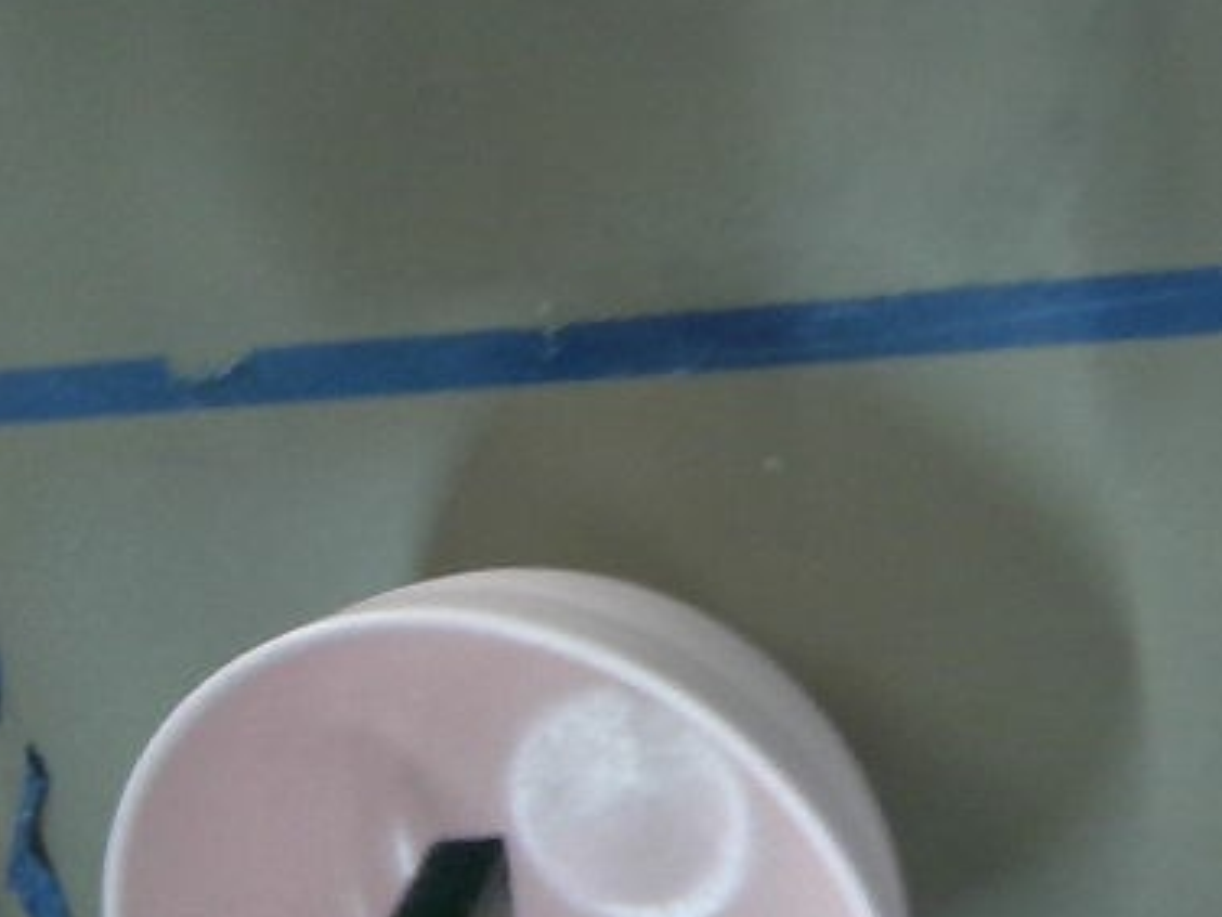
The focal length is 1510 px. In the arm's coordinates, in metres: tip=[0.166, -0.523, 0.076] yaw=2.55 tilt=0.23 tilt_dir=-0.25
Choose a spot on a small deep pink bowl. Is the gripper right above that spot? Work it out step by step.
Small deep pink bowl: at (710, 905)
Spot straight below the gripper: (1021, 613)
Gap right in the picture ≈ -0.054 m
Gap up in the picture ≈ -0.056 m
Picture right, in the arm's axes = (cos(yaw), sin(yaw)) = (cos(2.55), sin(2.55)) = (-0.830, 0.558)
Picture up, in the arm's axes = (-sin(yaw), cos(yaw)) = (-0.558, -0.830)
Move = gap right × picture right + gap up × picture up = -0.054 × (-0.830, 0.558) + (-0.056) × (-0.558, -0.830) = (0.076, 0.016) m
Target = tip + move = (0.166, -0.523) + (0.076, 0.016) = (0.242, -0.507) m
Length of the move = √(0.076² + 0.016²) = 0.078 m
Lined up (within 0.02 m)? 0.078 ≥ 0.02, so no
